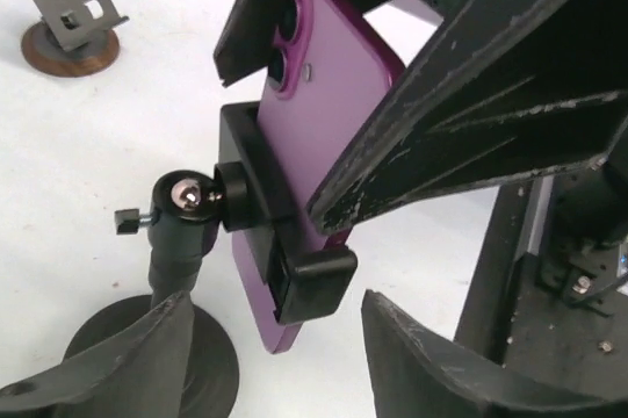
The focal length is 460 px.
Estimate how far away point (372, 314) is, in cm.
12.9
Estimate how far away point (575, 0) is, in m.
0.099
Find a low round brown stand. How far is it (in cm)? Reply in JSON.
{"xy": [44, 55], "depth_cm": 44.0}
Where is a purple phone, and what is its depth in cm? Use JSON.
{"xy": [333, 69], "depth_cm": 13.1}
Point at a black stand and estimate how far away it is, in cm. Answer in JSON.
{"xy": [181, 223], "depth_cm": 17.4}
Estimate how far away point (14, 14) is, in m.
0.480
